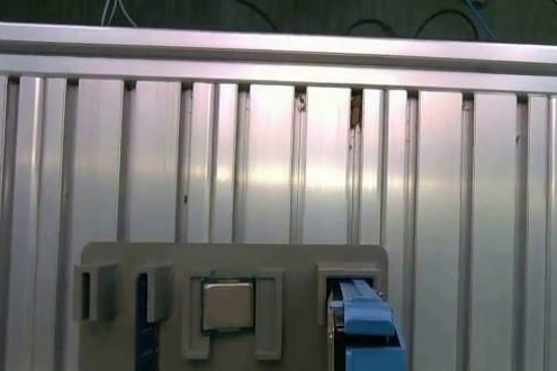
Edge to edge, the small square processor chip @ (x=228, y=304) spans 0.032m.
The disk @ (x=373, y=368) and the small square processor chip @ (x=228, y=304) are 0.163m apart.
